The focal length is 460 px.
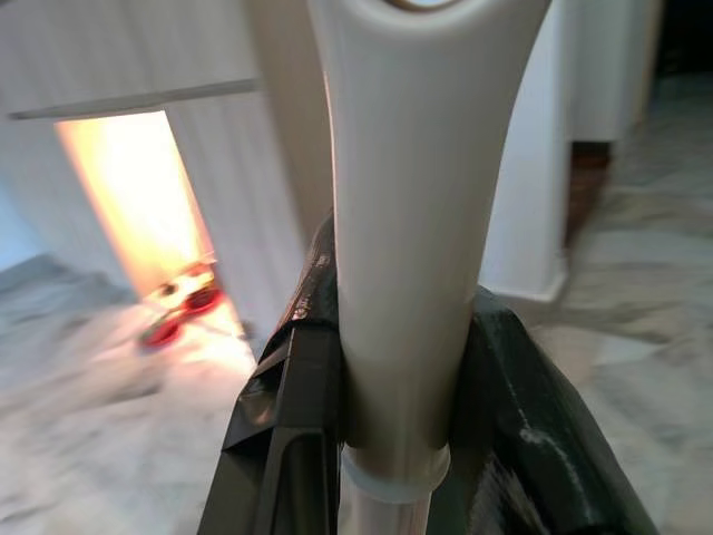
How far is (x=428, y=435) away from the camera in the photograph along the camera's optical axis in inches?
3.09

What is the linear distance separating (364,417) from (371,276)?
0.03m

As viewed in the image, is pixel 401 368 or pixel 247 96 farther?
pixel 247 96

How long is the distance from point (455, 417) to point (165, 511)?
1.09 meters

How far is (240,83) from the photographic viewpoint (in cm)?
91.7

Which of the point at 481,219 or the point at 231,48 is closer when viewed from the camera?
the point at 481,219

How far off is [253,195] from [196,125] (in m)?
0.21

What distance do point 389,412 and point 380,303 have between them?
0.074ft

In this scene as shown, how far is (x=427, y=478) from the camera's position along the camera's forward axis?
3.48 inches

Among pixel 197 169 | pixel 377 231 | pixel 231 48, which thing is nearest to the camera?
pixel 377 231

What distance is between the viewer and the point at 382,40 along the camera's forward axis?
0.06 metres

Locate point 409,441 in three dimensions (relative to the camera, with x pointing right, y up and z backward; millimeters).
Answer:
(8, -31, -79)

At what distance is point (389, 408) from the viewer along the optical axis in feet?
0.24

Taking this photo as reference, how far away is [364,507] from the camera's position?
3.77 inches

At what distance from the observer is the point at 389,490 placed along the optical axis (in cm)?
9.0

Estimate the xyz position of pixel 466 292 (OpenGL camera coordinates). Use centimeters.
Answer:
(1.5, -0.4, -6.6)

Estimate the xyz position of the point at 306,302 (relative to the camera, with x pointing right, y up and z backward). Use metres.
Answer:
(-0.009, -0.006, -0.071)

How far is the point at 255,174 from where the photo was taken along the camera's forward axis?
101.2cm

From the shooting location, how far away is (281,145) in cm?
94.5

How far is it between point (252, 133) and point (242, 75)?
11.5 cm

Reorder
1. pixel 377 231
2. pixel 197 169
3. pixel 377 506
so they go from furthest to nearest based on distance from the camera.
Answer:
pixel 197 169 > pixel 377 506 > pixel 377 231

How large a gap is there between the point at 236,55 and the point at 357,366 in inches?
37.66
